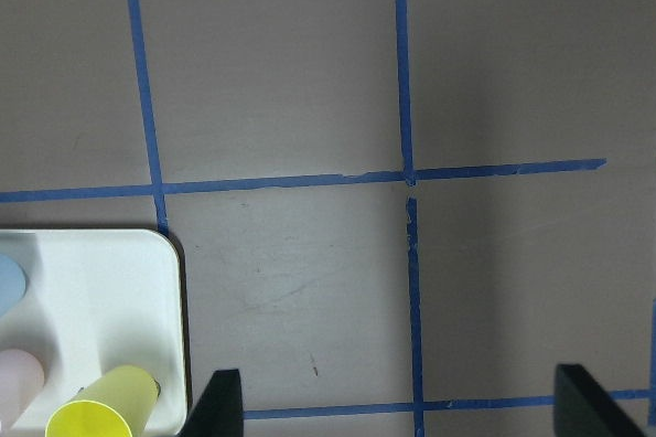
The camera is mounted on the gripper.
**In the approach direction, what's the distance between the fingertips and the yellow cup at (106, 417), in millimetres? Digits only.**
297

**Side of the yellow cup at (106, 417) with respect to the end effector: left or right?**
left

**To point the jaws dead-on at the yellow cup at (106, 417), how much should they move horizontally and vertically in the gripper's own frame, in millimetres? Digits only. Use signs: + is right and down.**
[-249, 187]

